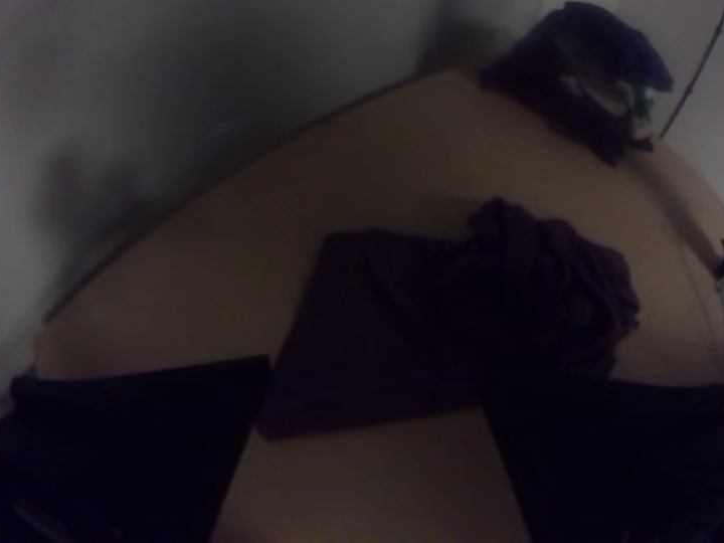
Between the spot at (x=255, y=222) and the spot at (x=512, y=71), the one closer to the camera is the spot at (x=255, y=222).
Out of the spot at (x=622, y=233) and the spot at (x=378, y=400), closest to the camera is the spot at (x=378, y=400).
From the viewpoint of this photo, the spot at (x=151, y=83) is 380 mm away.
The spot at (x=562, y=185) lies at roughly 447 mm from the camera.
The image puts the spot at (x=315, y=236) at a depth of 413 mm.
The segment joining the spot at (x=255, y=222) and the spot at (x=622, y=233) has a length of 519 mm.
